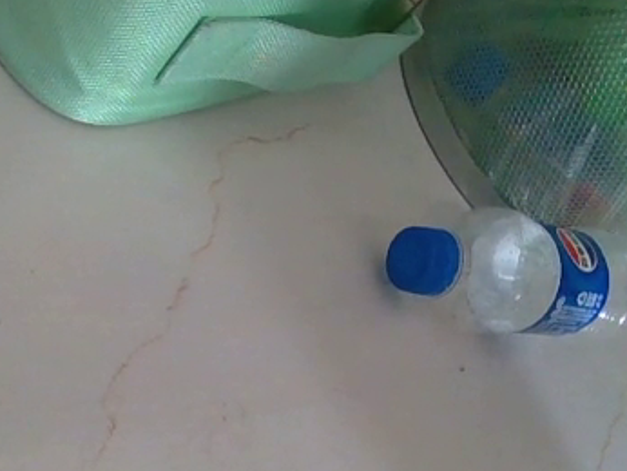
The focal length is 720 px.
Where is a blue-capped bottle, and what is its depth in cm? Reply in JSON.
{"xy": [520, 274], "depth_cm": 32.6}
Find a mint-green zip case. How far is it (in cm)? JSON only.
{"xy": [129, 15], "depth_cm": 22.3}
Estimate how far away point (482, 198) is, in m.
0.409
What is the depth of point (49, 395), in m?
0.216
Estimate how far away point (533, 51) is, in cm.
36.3
